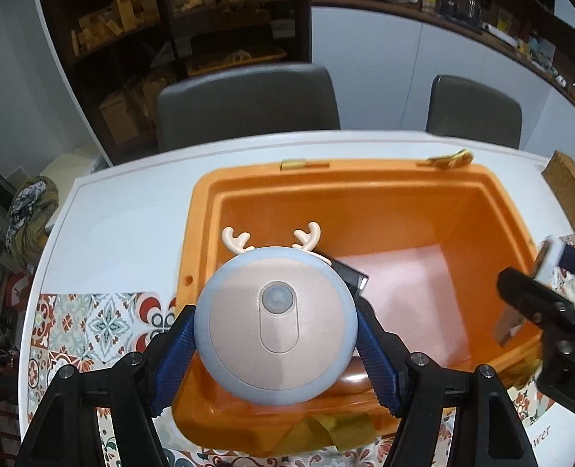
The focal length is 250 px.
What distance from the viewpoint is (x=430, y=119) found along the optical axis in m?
0.460

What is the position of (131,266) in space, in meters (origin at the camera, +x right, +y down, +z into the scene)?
(-0.224, 0.046, 0.313)

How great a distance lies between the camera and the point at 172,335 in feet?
0.281

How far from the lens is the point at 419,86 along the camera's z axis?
75.1 centimetres

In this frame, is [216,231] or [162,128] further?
[162,128]

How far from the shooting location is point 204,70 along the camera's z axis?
734 millimetres

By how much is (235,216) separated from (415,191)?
6.49 inches

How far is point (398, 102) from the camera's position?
0.807 metres

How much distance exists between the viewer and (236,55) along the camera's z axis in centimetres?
76.1

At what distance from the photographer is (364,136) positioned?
0.462 meters

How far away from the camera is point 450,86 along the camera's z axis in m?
0.412

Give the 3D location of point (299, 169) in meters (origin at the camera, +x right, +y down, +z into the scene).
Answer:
(0.010, -0.050, 0.196)

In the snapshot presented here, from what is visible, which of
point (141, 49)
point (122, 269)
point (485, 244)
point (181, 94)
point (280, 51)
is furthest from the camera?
point (141, 49)

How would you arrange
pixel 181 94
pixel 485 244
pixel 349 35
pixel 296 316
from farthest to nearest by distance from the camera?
pixel 349 35
pixel 181 94
pixel 485 244
pixel 296 316

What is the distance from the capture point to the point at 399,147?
444mm

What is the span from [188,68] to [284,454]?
1.058 metres

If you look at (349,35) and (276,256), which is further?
(349,35)

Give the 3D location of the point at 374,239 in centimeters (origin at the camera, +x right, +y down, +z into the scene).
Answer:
(9.7, 0.7, 27.2)

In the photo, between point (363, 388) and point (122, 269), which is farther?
point (122, 269)

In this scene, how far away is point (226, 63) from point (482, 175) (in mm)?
885

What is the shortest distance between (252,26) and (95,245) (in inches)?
42.92

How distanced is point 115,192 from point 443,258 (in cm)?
56.3

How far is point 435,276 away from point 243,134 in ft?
1.414
